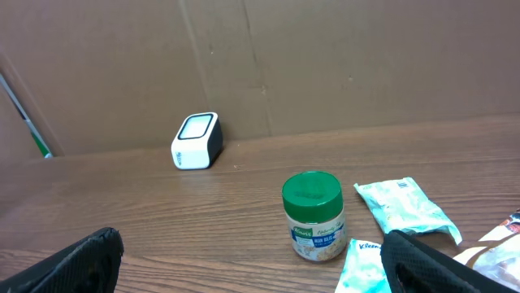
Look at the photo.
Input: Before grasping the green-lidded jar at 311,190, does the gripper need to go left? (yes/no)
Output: no
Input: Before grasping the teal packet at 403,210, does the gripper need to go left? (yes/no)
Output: no
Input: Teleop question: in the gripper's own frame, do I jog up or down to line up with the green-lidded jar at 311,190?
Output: down
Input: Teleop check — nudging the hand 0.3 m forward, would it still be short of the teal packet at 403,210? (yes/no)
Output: no
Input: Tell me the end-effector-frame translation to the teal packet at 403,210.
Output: right: 17.0 cm; down: 12.6 cm; forward: 17.8 cm
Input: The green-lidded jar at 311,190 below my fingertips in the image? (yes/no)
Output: no
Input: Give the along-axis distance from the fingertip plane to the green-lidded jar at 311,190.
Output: 16.9 cm
